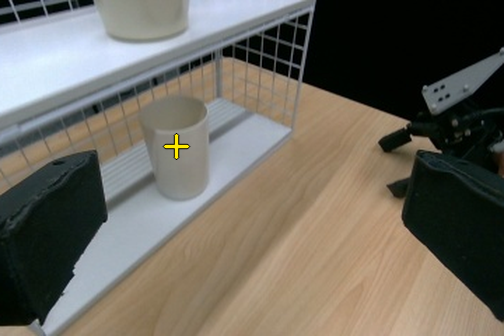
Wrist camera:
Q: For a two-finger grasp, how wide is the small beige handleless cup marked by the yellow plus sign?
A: approximately 6.7 centimetres
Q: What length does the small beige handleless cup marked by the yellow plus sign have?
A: approximately 11.7 centimetres
